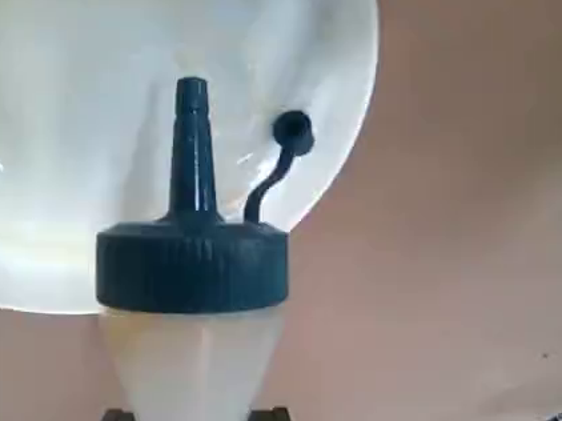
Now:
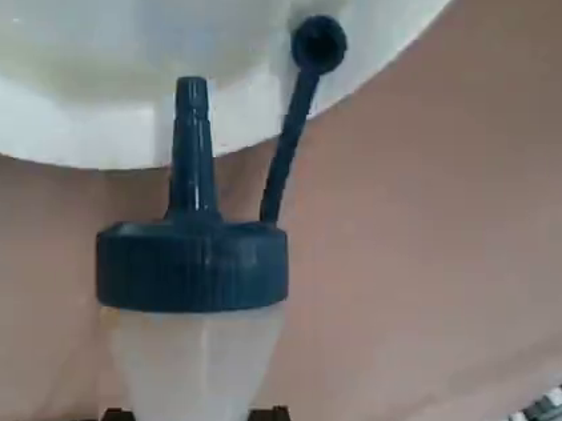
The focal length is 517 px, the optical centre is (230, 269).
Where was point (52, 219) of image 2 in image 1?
[49, 335]
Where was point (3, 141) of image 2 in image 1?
[19, 301]
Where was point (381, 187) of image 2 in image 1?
[302, 298]
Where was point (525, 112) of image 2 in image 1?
[407, 243]
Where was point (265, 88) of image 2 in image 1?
hidden
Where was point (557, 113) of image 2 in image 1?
[433, 241]
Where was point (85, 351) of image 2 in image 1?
out of view
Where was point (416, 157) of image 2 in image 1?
[326, 277]
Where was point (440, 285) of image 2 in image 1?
[371, 363]
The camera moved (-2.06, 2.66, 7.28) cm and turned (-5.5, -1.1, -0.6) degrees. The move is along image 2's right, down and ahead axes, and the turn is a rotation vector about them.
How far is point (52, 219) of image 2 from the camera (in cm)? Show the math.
Same point in image 1: (49, 335)
Lens distortion: small
Without the rotation = (49, 335) rotated by (5.5, 1.1, 0.6) degrees = (61, 283)
Parallax in y = 283 - 219 = 64 px
Pixels from centre = 283 - 269 = 14 px
Depth = (focal length * move down - pixels from centre * move ahead) / parallax = (517 * 2.66 - 14 * 7.28) / 64 = (1375.22 - 101.92) / 64 = 1273.3 / 64 = 19.9 cm
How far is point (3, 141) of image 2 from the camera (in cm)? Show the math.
Same point in image 1: (19, 301)
Lens distortion: small
Without the rotation = (19, 301) rotated by (5.5, 1.1, 0.6) degrees = (31, 249)
Parallax in y = 249 - 141 = 108 px
Pixels from centre = 249 - 269 = -20 px
Depth = (focal length * move down - pixels from centre * move ahead) / parallax = (517 * 2.66 - (-20) * 7.28) / 108 = (1375.22 - (-145.6)) / 108 = 1520.82 / 108 = 14.1 cm
